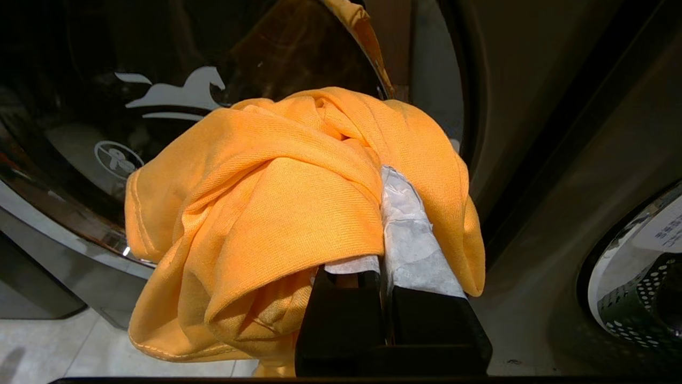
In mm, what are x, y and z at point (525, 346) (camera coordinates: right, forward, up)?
(311, 587, -260)

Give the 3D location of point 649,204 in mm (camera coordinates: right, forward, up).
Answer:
(282, 316, -12)

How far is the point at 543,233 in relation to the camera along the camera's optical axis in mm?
395

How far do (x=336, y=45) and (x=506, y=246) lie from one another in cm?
33.3

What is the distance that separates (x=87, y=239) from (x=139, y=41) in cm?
29.2

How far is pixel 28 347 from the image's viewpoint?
733mm

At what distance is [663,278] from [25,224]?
76.1 cm

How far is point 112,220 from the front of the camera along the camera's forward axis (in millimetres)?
435

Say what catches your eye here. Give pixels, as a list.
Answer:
- orange garment [276, 213]

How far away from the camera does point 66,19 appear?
25.4 centimetres

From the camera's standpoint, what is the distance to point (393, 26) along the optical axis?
0.24 m

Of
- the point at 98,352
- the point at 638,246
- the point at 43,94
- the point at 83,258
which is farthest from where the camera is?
the point at 98,352

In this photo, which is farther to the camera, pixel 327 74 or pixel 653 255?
pixel 653 255

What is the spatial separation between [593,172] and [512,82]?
0.14 m

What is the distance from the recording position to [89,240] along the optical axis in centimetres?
43.5

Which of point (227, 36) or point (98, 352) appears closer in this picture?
point (227, 36)

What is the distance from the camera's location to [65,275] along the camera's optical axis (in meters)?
0.56

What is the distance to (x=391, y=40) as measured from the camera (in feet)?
0.81
